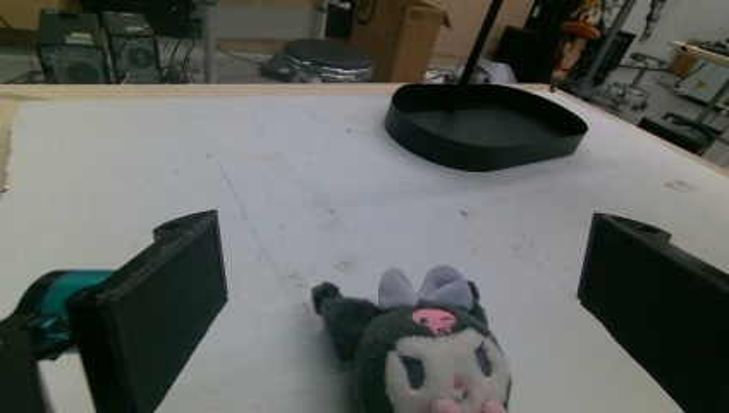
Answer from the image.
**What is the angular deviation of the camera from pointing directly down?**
Approx. 54°

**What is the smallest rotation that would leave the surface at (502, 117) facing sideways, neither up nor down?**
Approx. 89°

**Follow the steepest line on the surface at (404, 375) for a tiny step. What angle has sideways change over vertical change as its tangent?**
Approx. 62°

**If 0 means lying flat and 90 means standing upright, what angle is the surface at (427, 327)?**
Approx. 19°

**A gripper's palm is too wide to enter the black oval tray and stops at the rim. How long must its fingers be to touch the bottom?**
Approx. 28 mm

